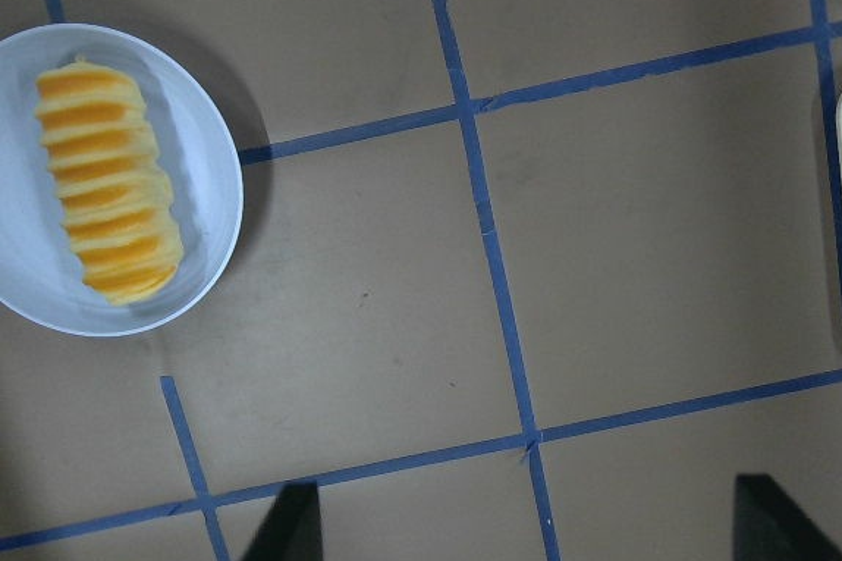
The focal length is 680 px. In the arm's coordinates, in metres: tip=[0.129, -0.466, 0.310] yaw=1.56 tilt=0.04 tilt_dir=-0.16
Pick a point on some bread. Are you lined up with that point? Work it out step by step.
Bread: pixel (112, 188)
Going straight down, the gripper lands at: (494, 271)
Offset right in the image ≈ -0.234 m
Offset up in the image ≈ 0.063 m
Image right, in the arm's axes = (cos(yaw), sin(yaw)) = (cos(1.56), sin(1.56)) = (0.011, 1.000)
Image up, in the arm's axes = (-sin(yaw), cos(yaw)) = (-1.000, 0.011)
Move = offset right × image right + offset up × image up = -0.234 × (0.011, 1.000) + 0.063 × (-1.000, 0.011) = (-0.066, -0.233) m
Goal = tip + move = (0.129, -0.466) + (-0.066, -0.233) = (0.063, -0.699) m
Distance to move = √((-0.066)² + (-0.233)²) = 0.242 m
Lined up (within 0.02 m)? 0.242 ≥ 0.02, so no
